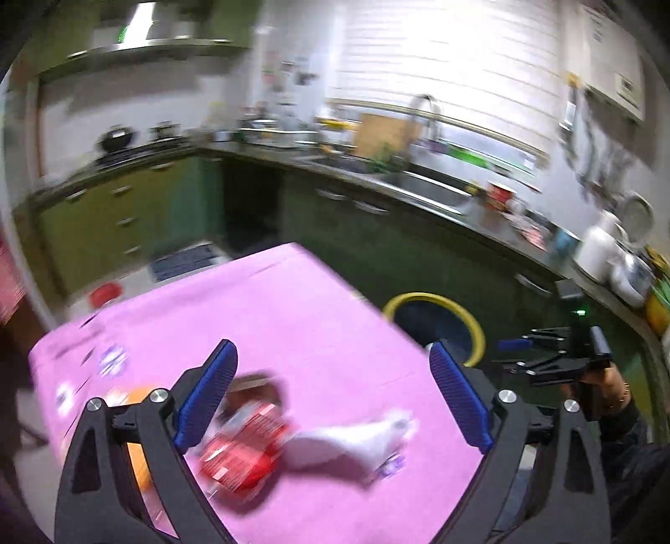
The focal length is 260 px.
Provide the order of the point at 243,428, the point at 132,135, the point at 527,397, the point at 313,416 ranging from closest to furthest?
the point at 243,428, the point at 313,416, the point at 527,397, the point at 132,135

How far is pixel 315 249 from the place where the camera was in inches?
46.06

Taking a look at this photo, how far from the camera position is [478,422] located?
65mm

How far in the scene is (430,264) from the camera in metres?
0.835

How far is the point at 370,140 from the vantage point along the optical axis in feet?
4.234

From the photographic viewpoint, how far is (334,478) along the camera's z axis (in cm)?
22.1

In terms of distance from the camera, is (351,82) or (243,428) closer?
(243,428)

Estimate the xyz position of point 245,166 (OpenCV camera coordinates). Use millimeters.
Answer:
(-470, -584, 1256)

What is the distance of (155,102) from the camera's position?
133.7cm

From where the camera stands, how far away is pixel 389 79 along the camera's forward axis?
3.797 feet

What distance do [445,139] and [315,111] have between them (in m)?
0.879

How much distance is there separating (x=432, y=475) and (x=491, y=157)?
132.6 cm

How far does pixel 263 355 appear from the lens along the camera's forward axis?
13.88 inches

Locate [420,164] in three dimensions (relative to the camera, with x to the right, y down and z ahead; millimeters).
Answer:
(467, -586, 1232)

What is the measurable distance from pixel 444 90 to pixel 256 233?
4.409 ft

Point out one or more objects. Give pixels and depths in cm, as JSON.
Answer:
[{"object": "crumpled white tissue", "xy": [360, 440], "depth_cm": 21.2}, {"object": "pink-clothed table", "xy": [293, 318], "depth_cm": 42.1}, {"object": "red packet", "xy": [241, 452], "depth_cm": 18.9}, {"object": "dark counter", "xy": [514, 244], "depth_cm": 65.2}]

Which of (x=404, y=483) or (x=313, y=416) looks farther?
(x=313, y=416)

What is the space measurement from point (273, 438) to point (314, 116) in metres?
1.757
